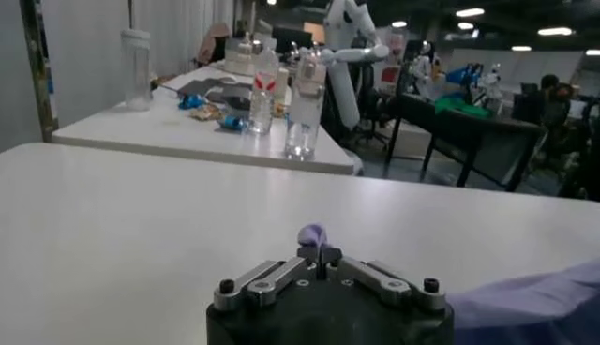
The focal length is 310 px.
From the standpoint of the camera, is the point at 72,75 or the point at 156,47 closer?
the point at 72,75

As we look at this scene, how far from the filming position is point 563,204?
25.29 inches

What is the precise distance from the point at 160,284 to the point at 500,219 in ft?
1.717

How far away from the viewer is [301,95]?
2.064ft

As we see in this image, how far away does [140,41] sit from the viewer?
75.2 cm

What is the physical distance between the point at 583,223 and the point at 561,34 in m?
6.525

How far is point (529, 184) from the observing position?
3.245 m

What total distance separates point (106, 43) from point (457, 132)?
2641 millimetres

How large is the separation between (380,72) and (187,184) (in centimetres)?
522.5

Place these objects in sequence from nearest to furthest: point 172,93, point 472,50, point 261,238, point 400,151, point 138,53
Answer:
point 261,238 → point 138,53 → point 172,93 → point 400,151 → point 472,50

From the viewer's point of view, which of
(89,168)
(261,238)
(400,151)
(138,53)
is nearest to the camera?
(261,238)

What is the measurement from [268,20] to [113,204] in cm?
625.1

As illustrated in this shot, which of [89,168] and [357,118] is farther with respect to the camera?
[357,118]

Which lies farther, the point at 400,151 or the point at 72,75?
the point at 400,151

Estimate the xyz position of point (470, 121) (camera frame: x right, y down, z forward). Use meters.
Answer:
(1.200, -0.396, 2.170)

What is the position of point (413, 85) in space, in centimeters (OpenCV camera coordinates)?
(211.9, -170.7, 574.2)

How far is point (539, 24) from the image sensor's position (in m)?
5.304

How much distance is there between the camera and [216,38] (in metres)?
4.453

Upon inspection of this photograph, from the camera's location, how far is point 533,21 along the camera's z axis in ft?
17.485

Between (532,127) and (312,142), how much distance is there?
2.235 m

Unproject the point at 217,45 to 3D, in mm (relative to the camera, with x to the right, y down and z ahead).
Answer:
(-1220, -1933, 4514)

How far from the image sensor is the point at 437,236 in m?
0.432

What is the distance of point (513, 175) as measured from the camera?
2385mm
